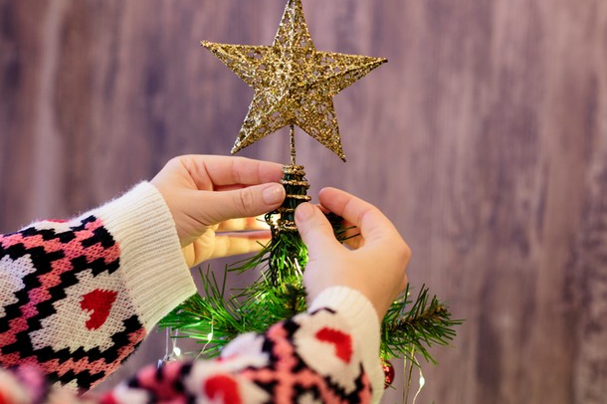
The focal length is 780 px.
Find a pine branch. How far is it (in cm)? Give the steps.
Pixel: (416, 327)
Edges: (381, 347), (448, 309)
Size in pixels = √((448 − 381)² + (347 − 309)²) = 77 px
Physical size ≈ 5.7 cm
Depth = focal length × physical size ÷ size in pixels = 780 × 5.7 ÷ 77 = 57.7 cm
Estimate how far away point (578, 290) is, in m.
0.830
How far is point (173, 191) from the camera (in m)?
0.587
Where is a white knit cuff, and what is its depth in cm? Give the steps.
Pixel: (148, 252)
Edges: (130, 190), (166, 312)
Size in pixels = √((166 − 130)² + (312 − 190)²) = 127 px
Physical size ≈ 9.2 cm
Depth = focal length × physical size ÷ size in pixels = 780 × 9.2 ÷ 127 = 56.5 cm
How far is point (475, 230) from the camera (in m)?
0.840
